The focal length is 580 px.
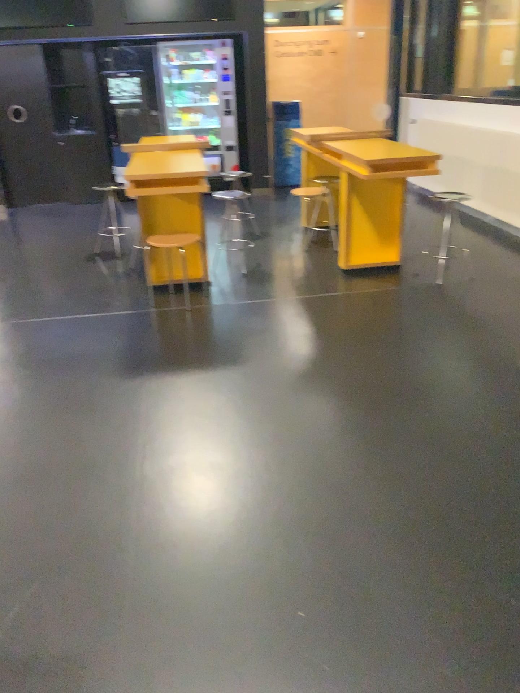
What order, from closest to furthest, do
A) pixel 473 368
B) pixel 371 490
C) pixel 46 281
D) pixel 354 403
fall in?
pixel 371 490 < pixel 354 403 < pixel 473 368 < pixel 46 281

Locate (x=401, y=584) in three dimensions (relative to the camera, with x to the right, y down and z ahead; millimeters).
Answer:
(427, 739, 1732)

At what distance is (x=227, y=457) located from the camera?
7.75ft

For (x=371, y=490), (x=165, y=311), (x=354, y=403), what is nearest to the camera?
(x=371, y=490)

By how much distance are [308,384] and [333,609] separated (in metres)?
1.33

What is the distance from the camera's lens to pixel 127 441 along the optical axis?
2494 millimetres

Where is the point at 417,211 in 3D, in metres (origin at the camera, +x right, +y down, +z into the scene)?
(1.32, -1.06, 4.79)

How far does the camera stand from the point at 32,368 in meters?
3.17

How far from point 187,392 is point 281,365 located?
1.77 ft

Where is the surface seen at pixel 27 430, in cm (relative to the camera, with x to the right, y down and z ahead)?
(-105, 41, 260)

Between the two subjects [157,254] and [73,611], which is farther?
[157,254]

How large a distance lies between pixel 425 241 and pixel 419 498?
116 inches

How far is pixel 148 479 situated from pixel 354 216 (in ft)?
9.09

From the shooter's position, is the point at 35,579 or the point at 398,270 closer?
the point at 35,579

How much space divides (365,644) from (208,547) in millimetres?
590

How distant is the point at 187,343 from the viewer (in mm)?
3385

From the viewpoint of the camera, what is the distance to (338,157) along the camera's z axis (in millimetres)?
4098

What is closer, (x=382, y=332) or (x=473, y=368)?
(x=473, y=368)

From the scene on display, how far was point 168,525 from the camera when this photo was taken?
200cm

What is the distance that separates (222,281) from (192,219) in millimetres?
563

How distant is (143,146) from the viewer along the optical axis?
4.16 m

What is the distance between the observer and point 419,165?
12.2 ft

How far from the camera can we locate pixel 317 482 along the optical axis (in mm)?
2189
